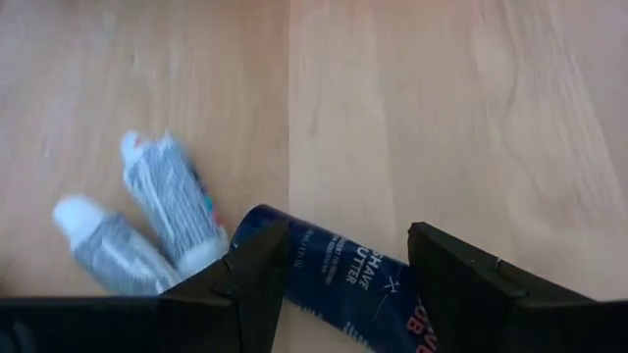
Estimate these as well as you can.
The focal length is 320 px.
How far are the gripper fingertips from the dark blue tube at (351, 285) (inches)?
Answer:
roughly 0.7 in
